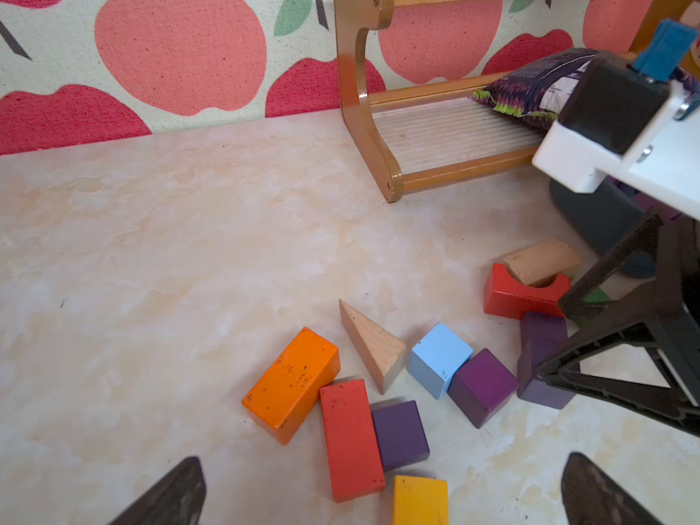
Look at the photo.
**Question:** Tell me the distance from the camera to the red bar at (350,440). No need to be exact.
**Answer:** 0.21 meters

**Question:** What's the camera depth reading for the purple cube at (399,435)? No need to be exact.
**Answer:** 0.21 meters

**Question:** Is it point (635,239) or point (413,302) that's closer to the camera?
**Answer:** point (635,239)

**Question:** Would you say point (443,90) sits under 0.2 meters away from the camera? Reply YES or NO.
**Answer:** NO

**Question:** Find the distance between point (59,272) and the camera. No need to be exact.
**Answer:** 0.33 meters

**Question:** camera to point (340,441) longer than camera to point (2,297)? Reply YES or NO.
**Answer:** NO

**Question:** i need the depth for point (311,296)
No need to be exact.
**Answer:** 0.30 meters

**Question:** Find the distance between the purple cube at (399,435) and the red bar at (350,440). No need to be exact.
**Answer:** 0.03 meters

